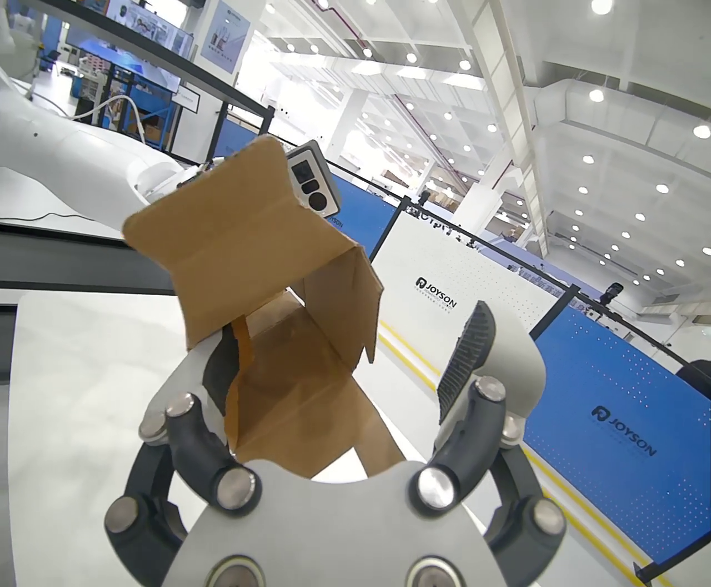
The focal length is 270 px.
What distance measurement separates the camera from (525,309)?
1697 mm

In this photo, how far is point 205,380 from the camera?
9.0 cm

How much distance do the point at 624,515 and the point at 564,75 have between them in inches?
224.97

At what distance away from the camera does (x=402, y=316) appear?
2237 millimetres

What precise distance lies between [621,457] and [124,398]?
7.427 ft

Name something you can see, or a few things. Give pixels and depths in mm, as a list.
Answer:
- carton [251,239]: 82 mm

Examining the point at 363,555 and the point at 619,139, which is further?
the point at 619,139

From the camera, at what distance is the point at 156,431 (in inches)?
2.98

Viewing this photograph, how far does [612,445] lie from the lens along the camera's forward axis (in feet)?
4.625

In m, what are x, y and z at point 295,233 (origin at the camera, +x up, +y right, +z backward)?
(0.019, -0.018, -0.090)

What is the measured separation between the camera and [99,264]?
82.5 centimetres

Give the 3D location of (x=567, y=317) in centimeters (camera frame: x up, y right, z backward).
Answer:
(-16.7, 134.0, -158.5)

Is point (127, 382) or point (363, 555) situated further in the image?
point (127, 382)

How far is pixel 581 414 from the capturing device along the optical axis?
150.7 cm

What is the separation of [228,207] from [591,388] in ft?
6.963

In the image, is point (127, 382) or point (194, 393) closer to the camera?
point (194, 393)

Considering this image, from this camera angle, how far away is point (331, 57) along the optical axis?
18.545 ft

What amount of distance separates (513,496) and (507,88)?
5.722 m
